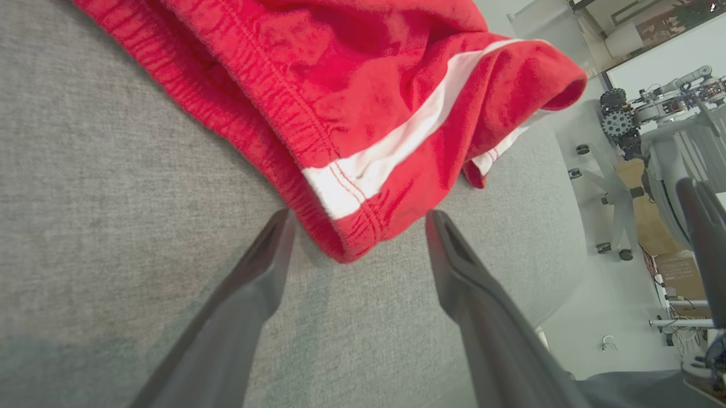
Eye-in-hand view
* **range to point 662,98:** 92.9 inches
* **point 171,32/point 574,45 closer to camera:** Point 171,32
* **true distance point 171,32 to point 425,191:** 4.6 inches
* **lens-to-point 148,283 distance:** 3.7 inches
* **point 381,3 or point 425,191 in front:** Point 381,3
